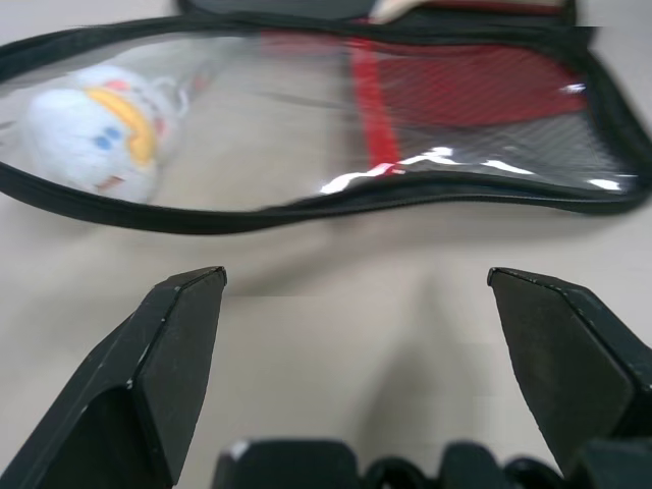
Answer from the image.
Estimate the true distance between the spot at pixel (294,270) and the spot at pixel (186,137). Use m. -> 0.097 m
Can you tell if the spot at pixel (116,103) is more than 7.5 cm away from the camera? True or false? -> True
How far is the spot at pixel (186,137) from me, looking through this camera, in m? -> Around 0.190 m.
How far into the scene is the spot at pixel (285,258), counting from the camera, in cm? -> About 14.0 cm.
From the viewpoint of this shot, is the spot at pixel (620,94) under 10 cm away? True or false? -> False
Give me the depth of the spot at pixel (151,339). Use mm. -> That's 64 mm.
